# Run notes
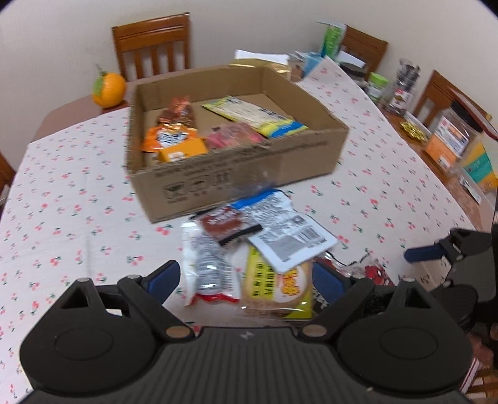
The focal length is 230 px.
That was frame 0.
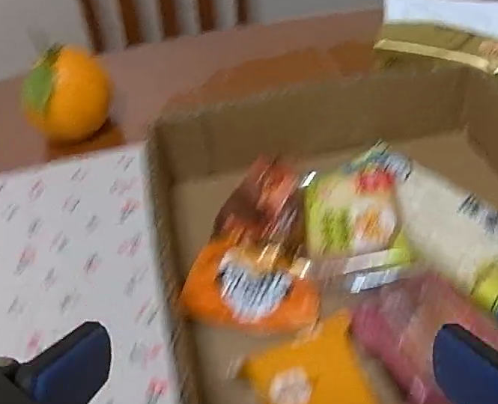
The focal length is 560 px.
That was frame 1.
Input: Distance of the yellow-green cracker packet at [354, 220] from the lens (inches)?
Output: Around 12.8 in.
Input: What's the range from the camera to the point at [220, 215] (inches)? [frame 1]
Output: Around 13.5 in.
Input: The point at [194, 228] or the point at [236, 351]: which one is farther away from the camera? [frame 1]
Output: The point at [194, 228].
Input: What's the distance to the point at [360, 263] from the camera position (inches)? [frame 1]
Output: Around 12.0 in.
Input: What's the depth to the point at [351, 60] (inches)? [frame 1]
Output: Around 21.6 in.
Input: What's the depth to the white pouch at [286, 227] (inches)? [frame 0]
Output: Around 8.9 in.
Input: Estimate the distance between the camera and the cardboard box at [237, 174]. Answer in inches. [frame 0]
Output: Around 9.4 in.
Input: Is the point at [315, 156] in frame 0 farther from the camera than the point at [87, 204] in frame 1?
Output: No.
